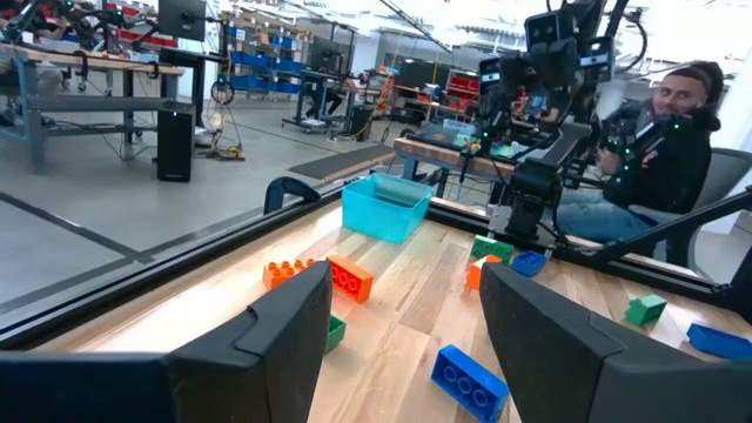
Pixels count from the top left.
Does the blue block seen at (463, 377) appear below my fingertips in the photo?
Yes.

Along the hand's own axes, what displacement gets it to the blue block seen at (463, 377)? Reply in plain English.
For the tool tip to get to the blue block seen at (463, 377), move it 2.4 inches right, 7.3 inches down and 6.3 inches forward.

